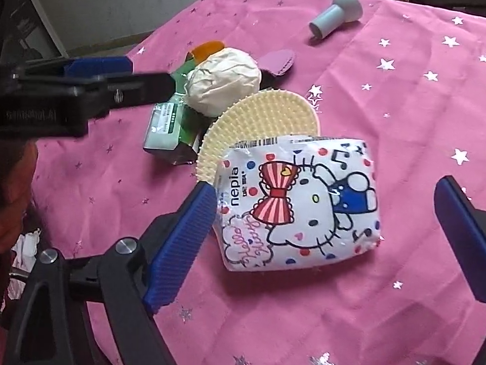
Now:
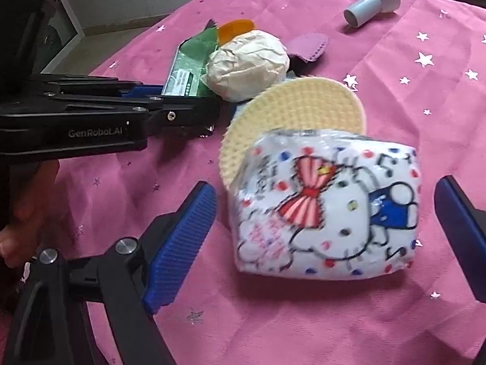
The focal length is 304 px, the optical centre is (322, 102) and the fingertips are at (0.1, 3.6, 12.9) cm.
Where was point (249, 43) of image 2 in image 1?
[223, 60]
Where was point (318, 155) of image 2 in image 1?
[279, 159]
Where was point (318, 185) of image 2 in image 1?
[283, 185]
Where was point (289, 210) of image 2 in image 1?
[262, 211]
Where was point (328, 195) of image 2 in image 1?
[293, 193]
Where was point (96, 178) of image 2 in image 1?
[90, 197]
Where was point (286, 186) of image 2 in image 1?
[256, 191]
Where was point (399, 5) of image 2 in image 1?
[361, 14]
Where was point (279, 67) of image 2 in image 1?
[253, 80]
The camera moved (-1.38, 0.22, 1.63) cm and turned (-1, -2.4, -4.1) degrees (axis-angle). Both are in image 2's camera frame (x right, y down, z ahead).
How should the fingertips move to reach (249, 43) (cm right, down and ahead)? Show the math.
In image 1: (223, 60)
Lens distortion: too large to triangulate
Estimated depth: about 18.3 cm
Right of the camera: about -4.5 cm
Down from the camera: about -3.7 cm
Offset = (right, down, depth) - fingertips = (-4.5, -3.7, 18.3) - (0.1, 3.6, 12.9) = (-4.6, -7.3, 5.4) cm
Is that point where the fingertips would close? no
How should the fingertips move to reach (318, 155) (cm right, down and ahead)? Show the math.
In image 1: (279, 159)
Lens distortion: small
Corrected for the turn = (279, 159) rotated by (1, 2.4, 4.1) degrees = (288, 151)
Shift in x = 288 - 318 = -30 px
Pixels from centre = 288 - 322 = -34 px
Depth = (focal length * move right - pixels from centre * move ahead) / shift = (304 * (-1.38) - (-34) * 1.63) / (-30) = (-419.52 - (-55.42)) / (-30) = -364.1 / (-30) = 12.1 cm
Right of the camera = (x - centre x) * depth / focal length = (318 - 322) * 12.1 / 304 = -0.2 cm
Down from the camera = (y - centre y) * depth / focal length = (155 - 102) * 12.1 / 304 = 2.1 cm
Offset = (right, down, depth) - fingertips = (-0.2, 2.1, 12.1) - (0.1, 3.6, 12.9) = (-0.3, -1.5, -0.8) cm
Is that point where the fingertips would close? maybe
